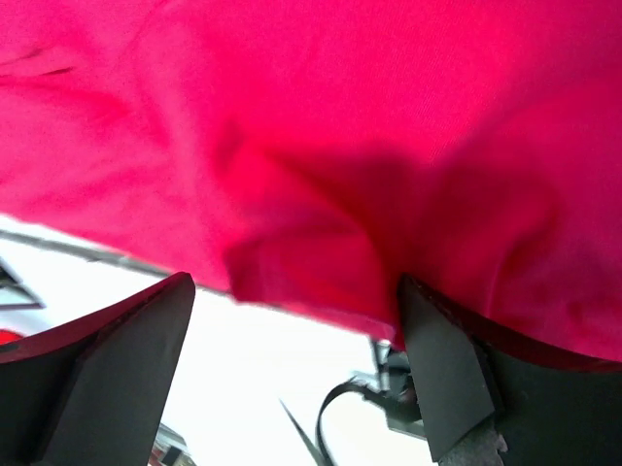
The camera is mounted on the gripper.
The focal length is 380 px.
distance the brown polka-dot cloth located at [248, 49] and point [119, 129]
I'd need a view that shows the brown polka-dot cloth, and this one doesn't.
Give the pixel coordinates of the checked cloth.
I can't see the checked cloth here.
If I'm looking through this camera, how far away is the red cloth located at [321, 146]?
Approx. 0.131 m.
